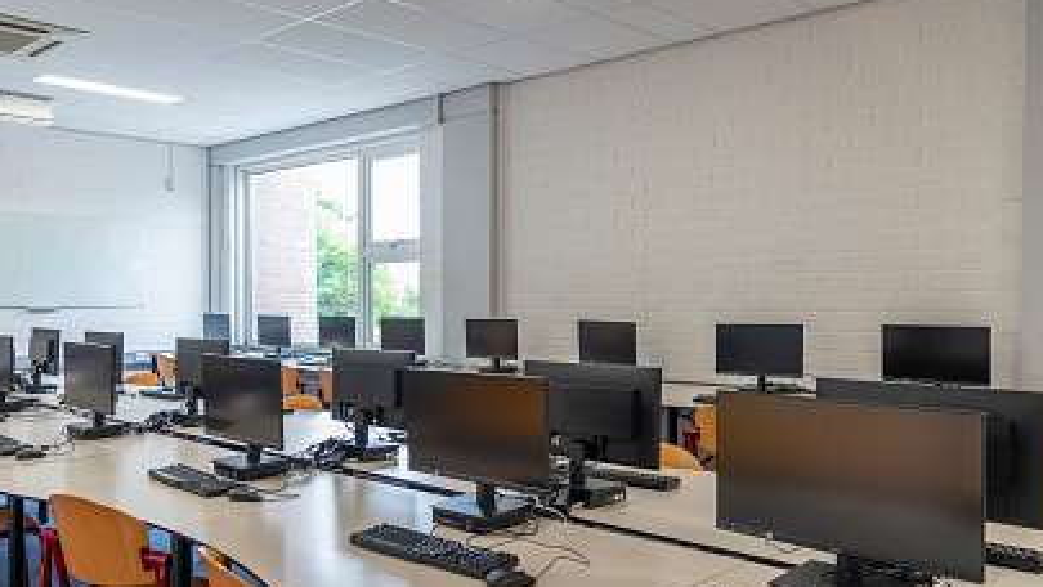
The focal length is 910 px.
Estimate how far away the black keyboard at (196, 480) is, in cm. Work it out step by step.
Opposite edges: (150, 468), (229, 492)
True size ≈ 28.4 cm
Size in pixels = √((229 − 150)² + (492 − 468)²) = 83 px
Depth = focal length × true size / size in pixels = 910 × 28.4 / 83 = 311.4 cm
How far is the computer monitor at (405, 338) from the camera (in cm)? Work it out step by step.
Opposite edges: (379, 336), (425, 336)
True size ≈ 36.1 cm
Size in pixels = 425 − 379 = 46 px
Depth = focal length × true size / size in pixels = 910 × 36.1 / 46 = 714.2 cm
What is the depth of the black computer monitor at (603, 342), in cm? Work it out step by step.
Opposite edges: (577, 342), (637, 342)
True size ≈ 39.1 cm
Size in pixels = 637 − 577 = 60 px
Depth = focal length × true size / size in pixels = 910 × 39.1 / 60 = 593.0 cm
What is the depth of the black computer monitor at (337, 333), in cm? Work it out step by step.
Opposite edges: (318, 331), (356, 331)
True size ≈ 33.7 cm
Size in pixels = 356 − 318 = 38 px
Depth = focal length × true size / size in pixels = 910 × 33.7 / 38 = 807.0 cm
